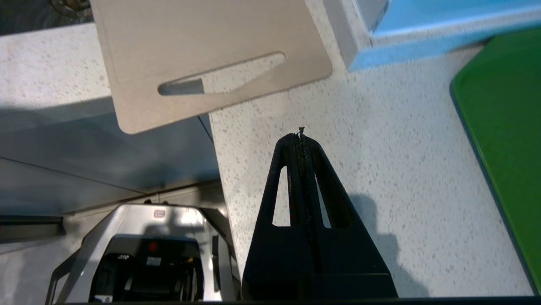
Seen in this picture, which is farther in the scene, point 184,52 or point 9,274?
point 9,274

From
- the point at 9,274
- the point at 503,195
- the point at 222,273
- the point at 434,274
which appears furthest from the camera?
the point at 9,274

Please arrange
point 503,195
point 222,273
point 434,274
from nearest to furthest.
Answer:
point 434,274 → point 503,195 → point 222,273

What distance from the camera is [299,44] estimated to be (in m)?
0.33

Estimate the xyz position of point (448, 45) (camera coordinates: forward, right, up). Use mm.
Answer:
(323, 211, 127)

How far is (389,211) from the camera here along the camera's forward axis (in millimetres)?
287

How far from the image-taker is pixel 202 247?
2.965 ft

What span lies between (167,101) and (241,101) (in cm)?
8.3

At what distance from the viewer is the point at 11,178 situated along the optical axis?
0.54 m

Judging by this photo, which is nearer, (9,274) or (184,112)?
(184,112)

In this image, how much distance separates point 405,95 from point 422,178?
0.10m

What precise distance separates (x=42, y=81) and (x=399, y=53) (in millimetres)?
411

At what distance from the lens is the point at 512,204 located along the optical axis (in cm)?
29.9

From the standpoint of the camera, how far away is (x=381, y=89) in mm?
322

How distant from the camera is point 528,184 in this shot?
308 millimetres

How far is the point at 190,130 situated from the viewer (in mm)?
516

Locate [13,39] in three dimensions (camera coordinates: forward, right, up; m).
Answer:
(0.315, -0.306, 0.132)

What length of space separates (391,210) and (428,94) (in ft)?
0.49

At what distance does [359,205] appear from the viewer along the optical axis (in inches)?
11.30

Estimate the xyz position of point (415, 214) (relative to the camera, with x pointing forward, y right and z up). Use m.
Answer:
(0.288, 0.152, -0.067)

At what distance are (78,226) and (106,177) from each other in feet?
2.13

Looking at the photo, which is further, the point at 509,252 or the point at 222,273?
the point at 222,273

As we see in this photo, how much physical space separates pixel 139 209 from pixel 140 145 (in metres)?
0.48
